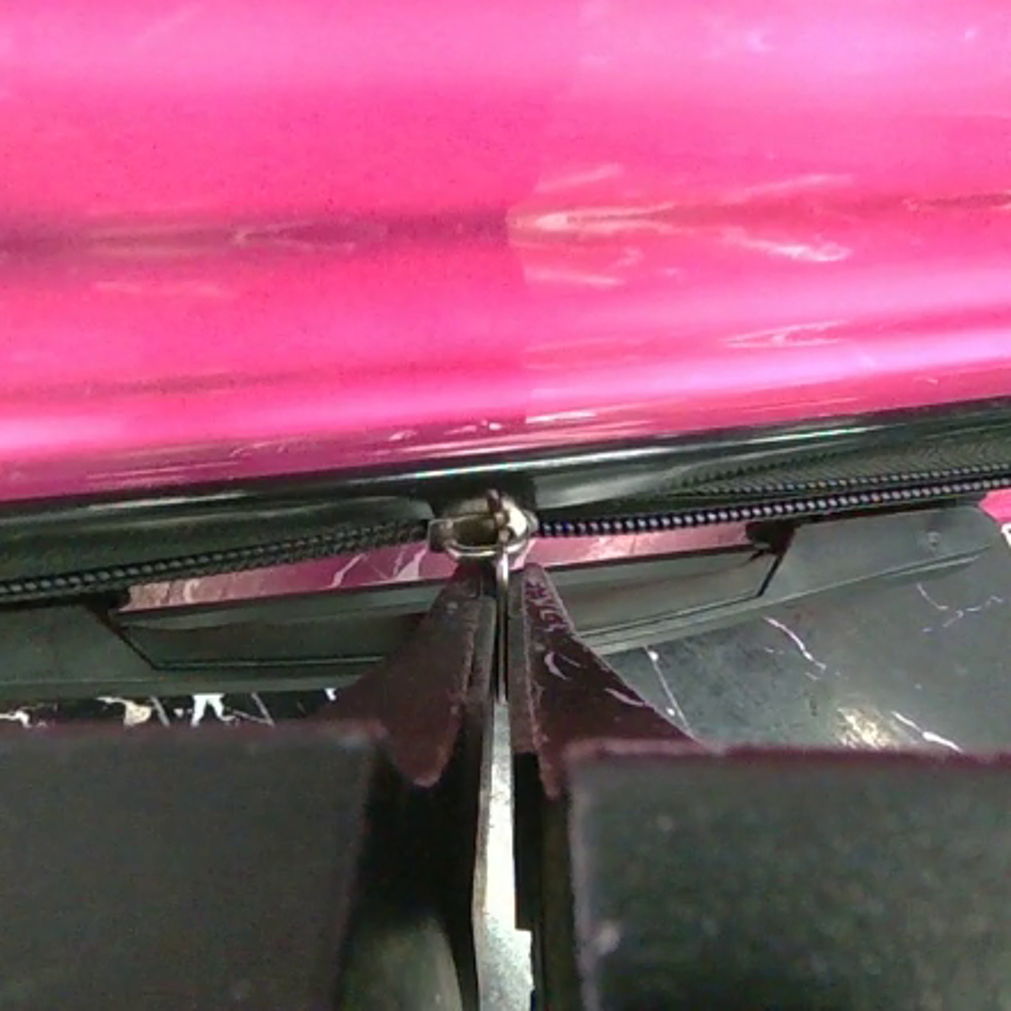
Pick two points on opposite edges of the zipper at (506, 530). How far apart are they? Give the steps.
True size ~ 1.0 cm
Opposite edges: (504, 496), (509, 571)
Size in the image = sqrt((509 - 504)**2 + (571 - 496)**2) = 75 px
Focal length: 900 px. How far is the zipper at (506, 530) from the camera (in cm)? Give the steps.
Distance from the camera = focal length * true size / size in the image = 900 * 1.0 / 75 = 12.0 cm
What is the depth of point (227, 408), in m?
0.10
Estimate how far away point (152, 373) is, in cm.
9.5
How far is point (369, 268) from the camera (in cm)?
9.4
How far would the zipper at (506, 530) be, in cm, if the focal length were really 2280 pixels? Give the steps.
Distance from the camera = focal length * true size / size in the image = 2280 * 1.0 / 75 = 30.4 cm
